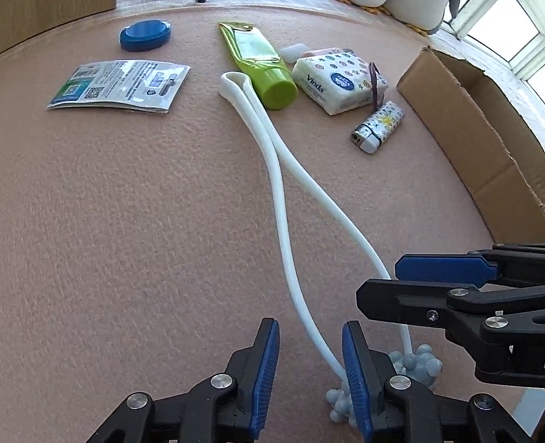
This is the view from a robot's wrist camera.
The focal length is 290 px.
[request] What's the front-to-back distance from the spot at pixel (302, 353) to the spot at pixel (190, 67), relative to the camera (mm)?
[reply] Approx. 77 millimetres
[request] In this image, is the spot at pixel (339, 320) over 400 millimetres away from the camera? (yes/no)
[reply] No
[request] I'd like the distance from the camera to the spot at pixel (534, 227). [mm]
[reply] Approx. 165 millimetres
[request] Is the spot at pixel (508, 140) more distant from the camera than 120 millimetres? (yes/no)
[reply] Yes
